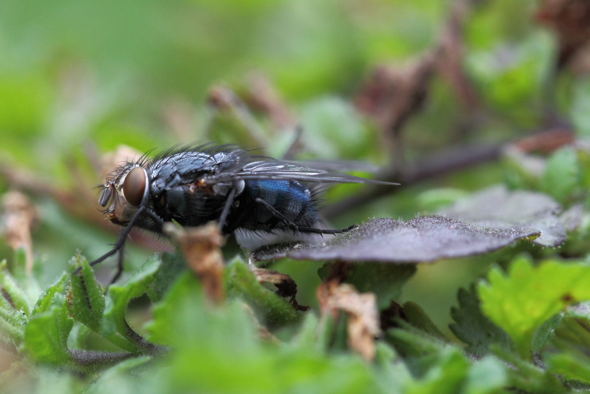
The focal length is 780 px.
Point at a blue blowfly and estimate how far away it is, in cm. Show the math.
Pixel: (217, 195)
Endpoints: (99, 197), (390, 183)
Size in the image = √((390 - 99)² + (197 - 183)²) = 291 px
True size ≈ 1.5 cm
Depth = focal length · true size / size in the image = 780 · 1.5 / 291 = 4.0 cm
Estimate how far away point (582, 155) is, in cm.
4.1
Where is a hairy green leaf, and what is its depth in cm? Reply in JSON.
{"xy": [125, 296], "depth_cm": 3.1}
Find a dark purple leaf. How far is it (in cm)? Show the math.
Pixel: (403, 242)
Endpoints: (254, 254), (537, 232)
Size in the image = √((537 - 254)² + (254 - 232)²) = 284 px
True size ≈ 1.1 cm
Depth = focal length · true size / size in the image = 780 · 1.1 / 284 = 3.0 cm
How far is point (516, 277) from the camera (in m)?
0.029
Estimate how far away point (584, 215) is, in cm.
3.8
